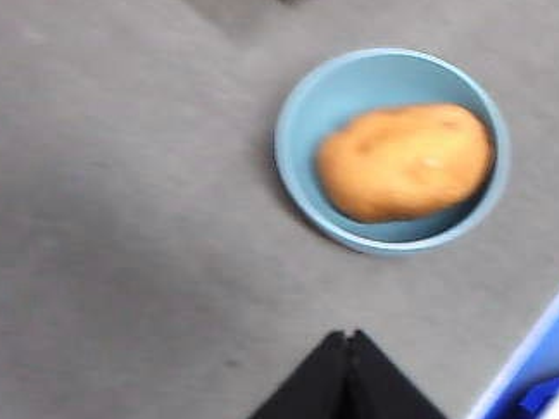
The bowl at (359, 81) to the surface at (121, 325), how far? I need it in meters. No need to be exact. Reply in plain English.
~0.19 m
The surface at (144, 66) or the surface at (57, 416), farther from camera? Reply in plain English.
The surface at (144, 66), I'd say.
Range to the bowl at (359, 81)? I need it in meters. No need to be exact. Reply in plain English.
Approximately 0.44 m.
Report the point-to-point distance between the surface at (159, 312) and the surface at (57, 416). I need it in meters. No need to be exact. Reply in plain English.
It's about 0.07 m.
